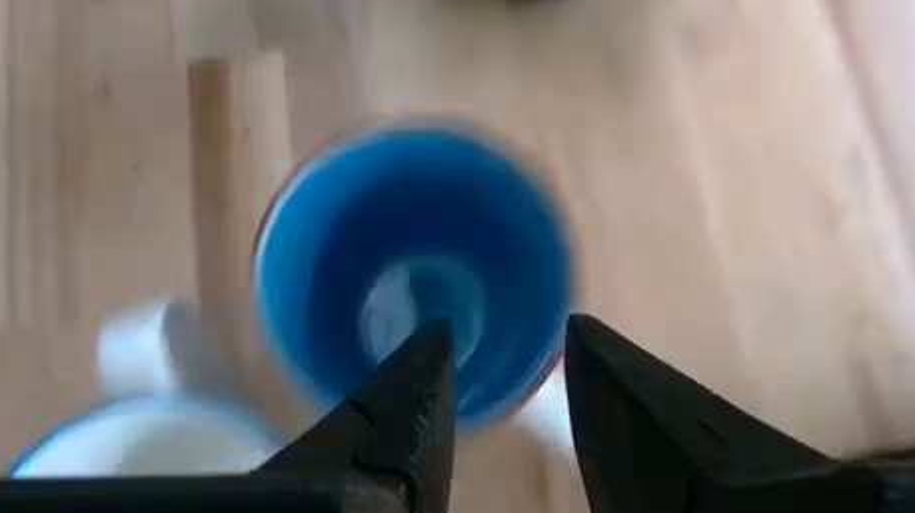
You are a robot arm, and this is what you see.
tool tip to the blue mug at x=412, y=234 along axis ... 14.3 centimetres
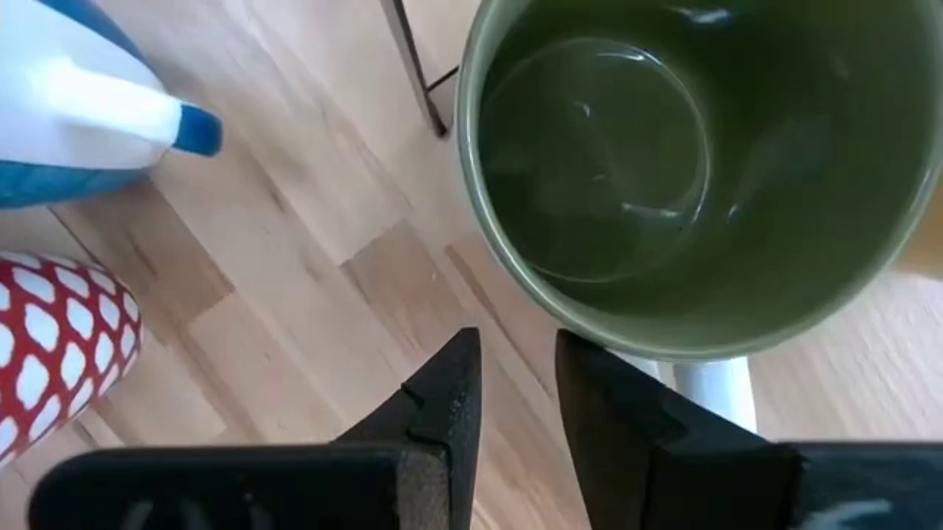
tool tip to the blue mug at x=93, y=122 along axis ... 4.5 centimetres
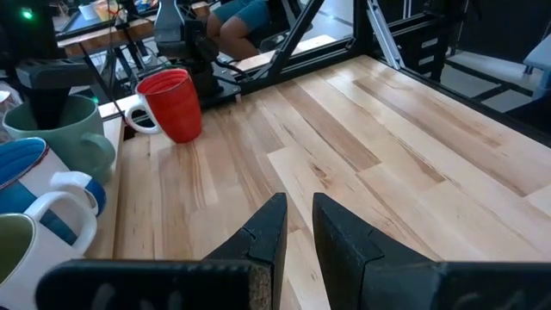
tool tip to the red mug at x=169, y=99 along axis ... 33.3 centimetres
